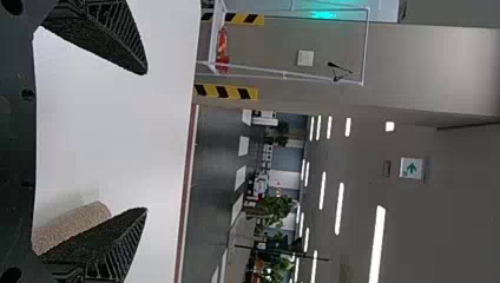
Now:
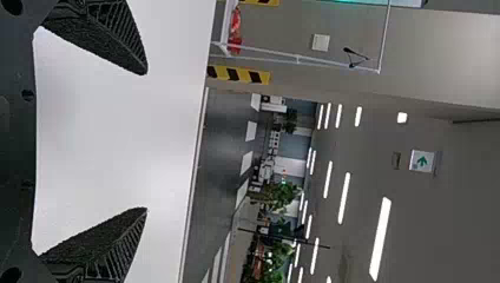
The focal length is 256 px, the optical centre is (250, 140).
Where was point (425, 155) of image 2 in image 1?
[413, 161]
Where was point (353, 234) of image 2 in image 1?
[350, 244]
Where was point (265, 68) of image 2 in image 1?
[253, 85]
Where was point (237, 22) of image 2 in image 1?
[224, 42]
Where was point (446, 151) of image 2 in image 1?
[434, 157]
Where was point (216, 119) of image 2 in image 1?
[207, 136]
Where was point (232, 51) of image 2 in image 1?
[221, 69]
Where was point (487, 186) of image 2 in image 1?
[475, 190]
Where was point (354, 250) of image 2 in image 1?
[352, 261]
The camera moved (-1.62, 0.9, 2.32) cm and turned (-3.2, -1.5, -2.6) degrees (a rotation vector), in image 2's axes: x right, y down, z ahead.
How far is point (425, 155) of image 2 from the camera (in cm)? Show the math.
In image 1: (413, 161)
Lens distortion: small
With the camera's turn undone = (413, 161) rotated by (3.2, 1.5, 2.6) degrees = (421, 155)
Disparity in x = 421 - 425 = -4 px, too small to triangulate
Estimated depth ≈ 276.4 cm
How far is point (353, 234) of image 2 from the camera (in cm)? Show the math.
In image 1: (350, 244)
Lens distortion: small
With the camera's turn undone = (350, 244) rotated by (3.2, 1.5, 2.6) degrees = (351, 233)
Disparity in x = 351 - 353 = -2 px, too small to triangulate
Estimated depth ≈ 522.8 cm
